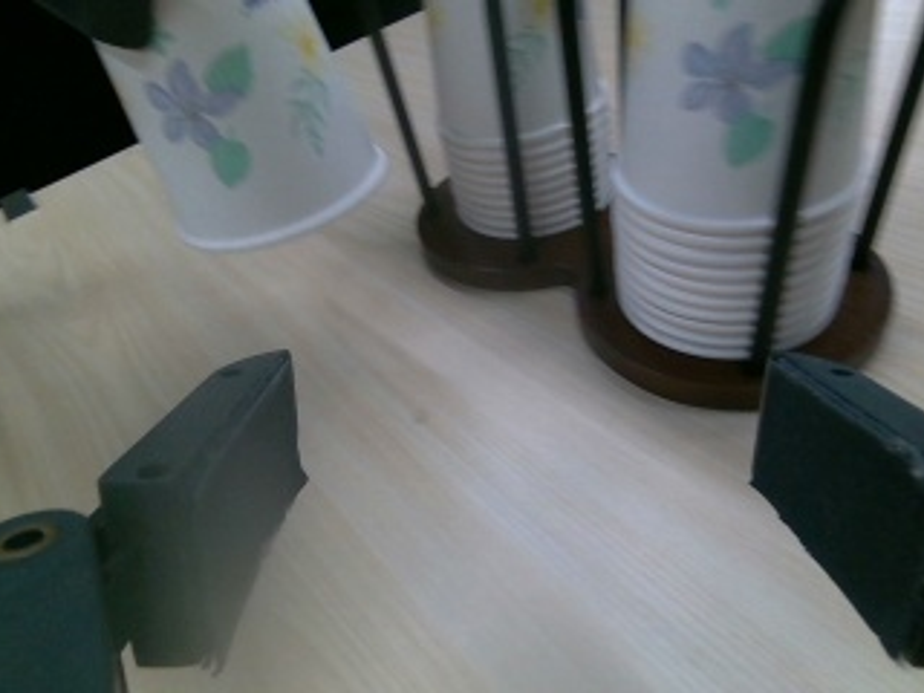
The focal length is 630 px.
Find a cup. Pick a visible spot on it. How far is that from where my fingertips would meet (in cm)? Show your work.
Where the fingertips would meet: pixel (522, 382), depth: about 11.2 cm
Cup: pixel (255, 137), depth: about 16.8 cm
Forward = object depth - fingertip depth = 16.8 - 11.2 = 5.6 cm
Right of the fingertips: about -6.7 cm
Down from the fingertips: about -6.2 cm
Straight-line distance = sqrt(forward^2 + right^2 + down^2) = sqrt(5.6^2 + (-6.7)^2 + (-6.2)^2) = 10.7 cm
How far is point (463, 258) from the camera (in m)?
0.271
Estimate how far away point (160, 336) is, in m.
0.294
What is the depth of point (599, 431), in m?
0.205
